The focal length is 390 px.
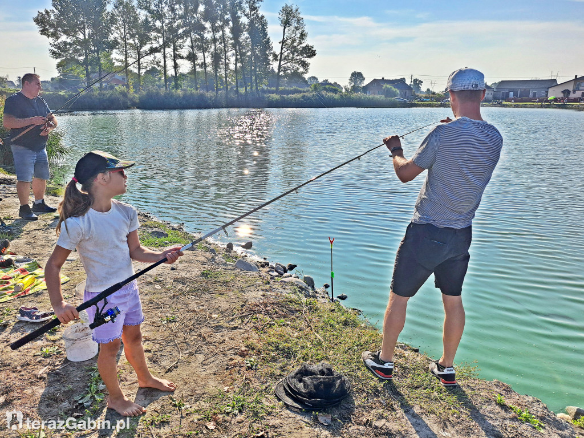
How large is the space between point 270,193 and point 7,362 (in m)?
8.44

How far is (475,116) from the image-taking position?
2.94 metres

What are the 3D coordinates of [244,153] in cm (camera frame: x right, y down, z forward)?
(-222, -310, 1845)

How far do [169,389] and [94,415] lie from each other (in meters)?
0.53

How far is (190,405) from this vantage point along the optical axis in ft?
9.56

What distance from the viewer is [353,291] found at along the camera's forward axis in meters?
5.75

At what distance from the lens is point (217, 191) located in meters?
11.6

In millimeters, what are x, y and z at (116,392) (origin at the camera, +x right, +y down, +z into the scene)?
(-1240, 1228, 2770)

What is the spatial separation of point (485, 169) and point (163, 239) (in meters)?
5.48

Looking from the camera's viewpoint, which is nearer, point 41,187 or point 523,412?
point 523,412

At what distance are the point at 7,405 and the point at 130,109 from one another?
5250 cm

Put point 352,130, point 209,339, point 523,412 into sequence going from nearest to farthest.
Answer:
point 523,412 → point 209,339 → point 352,130

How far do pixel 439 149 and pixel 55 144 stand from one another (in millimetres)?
14701

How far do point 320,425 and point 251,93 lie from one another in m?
66.0

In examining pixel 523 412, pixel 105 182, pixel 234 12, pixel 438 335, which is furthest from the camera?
pixel 234 12

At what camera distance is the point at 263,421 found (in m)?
2.80

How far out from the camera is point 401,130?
25500 millimetres

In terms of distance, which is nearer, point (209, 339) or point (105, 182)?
point (105, 182)

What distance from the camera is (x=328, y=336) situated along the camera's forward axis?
3.89 m

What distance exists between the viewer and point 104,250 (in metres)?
2.61

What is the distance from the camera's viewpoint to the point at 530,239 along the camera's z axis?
7367 mm

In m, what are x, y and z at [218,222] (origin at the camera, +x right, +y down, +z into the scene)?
(-1.69, 0.07, 8.95)

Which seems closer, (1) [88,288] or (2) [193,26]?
(1) [88,288]
